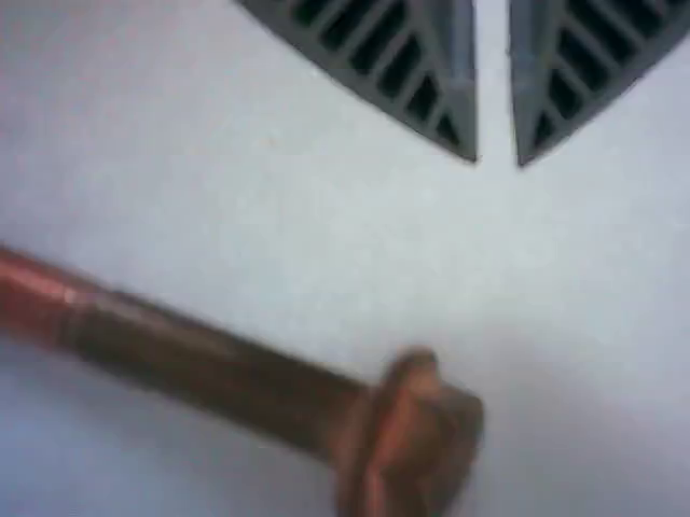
- the spot at pixel <521, 176> observed depth (cm): 13.5
- the spot at pixel <682, 228> camera distance (cm): 13.5
- est. distance the spot at pixel <682, 228> to the spot at pixel <521, 176> (cm): 4.7
